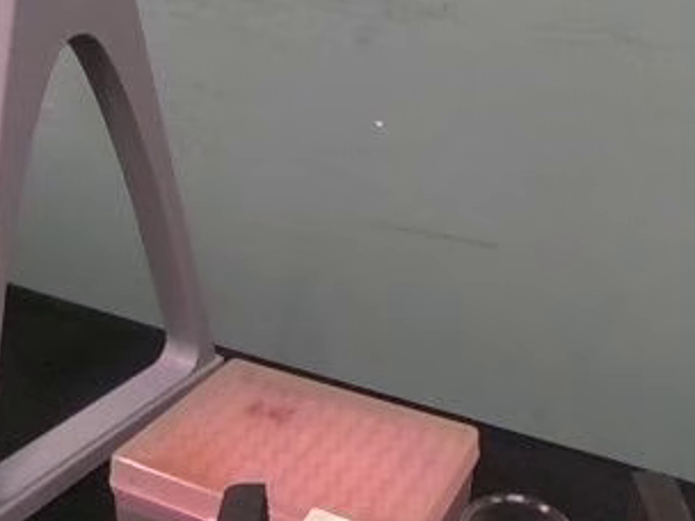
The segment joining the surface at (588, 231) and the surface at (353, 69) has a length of 22.6 cm.
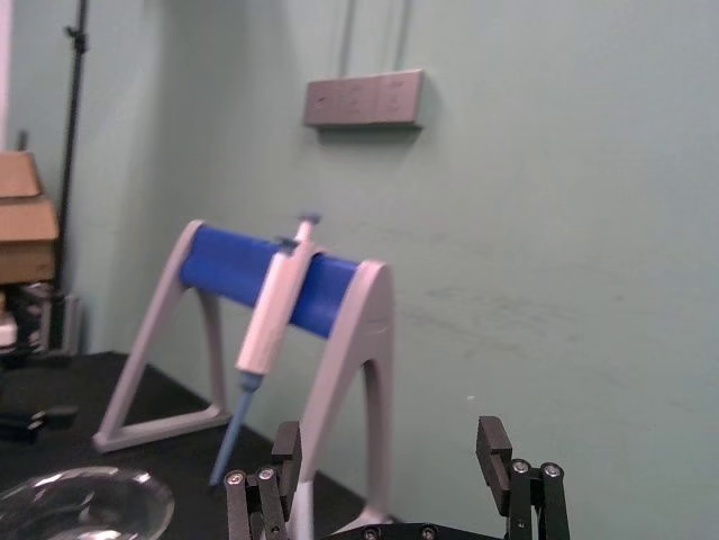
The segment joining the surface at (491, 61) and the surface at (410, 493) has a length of 73.2 cm.
